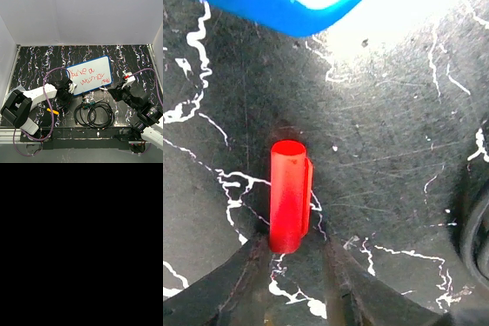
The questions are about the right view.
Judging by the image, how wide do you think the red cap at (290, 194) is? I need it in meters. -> 0.014
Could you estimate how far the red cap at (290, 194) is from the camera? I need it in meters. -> 0.125
